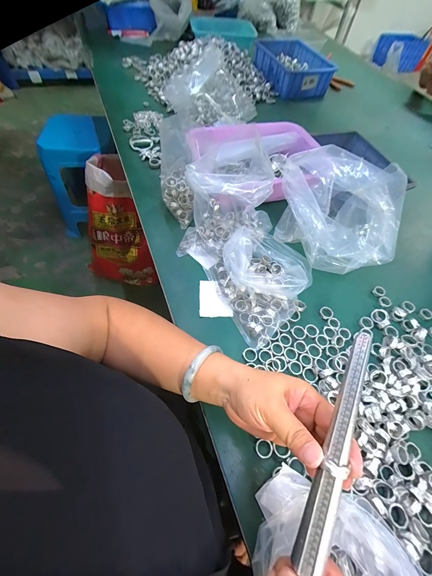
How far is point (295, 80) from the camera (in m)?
0.883
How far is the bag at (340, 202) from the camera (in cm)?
46.1
